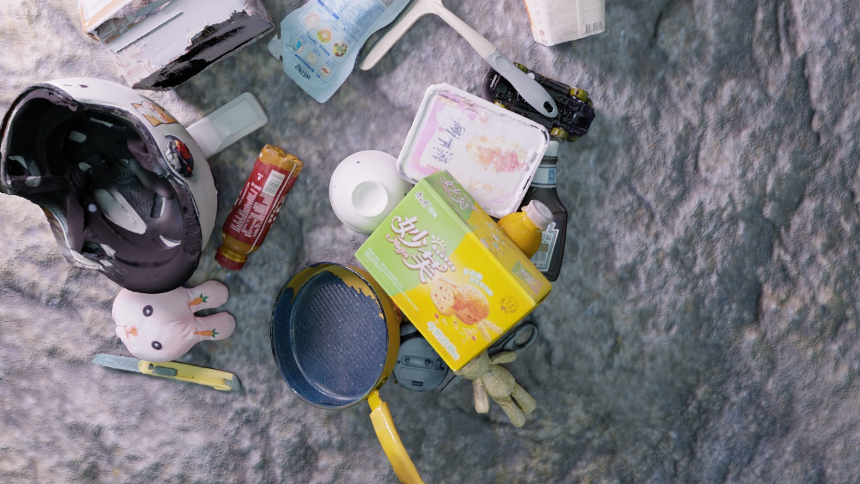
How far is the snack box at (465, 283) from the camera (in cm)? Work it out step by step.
Edges: (398, 203), (510, 329)
True span ~ 21.6 cm
Apparent span = sqrt((510 - 398)**2 + (329 - 203)**2) = 169 px
Focal length ~ 620 px
Depth = focal length * true span / apparent span = 620 * 21.6 / 169 = 79.2 cm
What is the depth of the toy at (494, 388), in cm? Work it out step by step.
Edges: (481, 353), (521, 426)
True span ~ 12.2 cm
Apparent span = sqrt((521 - 481)**2 + (426 - 353)**2) = 83 px
Depth = focal length * true span / apparent span = 620 * 12.2 / 83 = 91.1 cm
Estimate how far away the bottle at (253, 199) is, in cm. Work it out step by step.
Edges: (285, 151), (226, 268)
True span ~ 17.7 cm
Apparent span = sqrt((285 - 226)**2 + (268 - 151)**2) = 131 px
Depth = focal length * true span / apparent span = 620 * 17.7 / 131 = 83.8 cm
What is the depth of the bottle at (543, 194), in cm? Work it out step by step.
Edges: (553, 139), (549, 281)
True span ~ 19.7 cm
Apparent span = sqrt((553 - 549)**2 + (281 - 139)**2) = 142 px
Depth = focal length * true span / apparent span = 620 * 19.7 / 142 = 86.0 cm
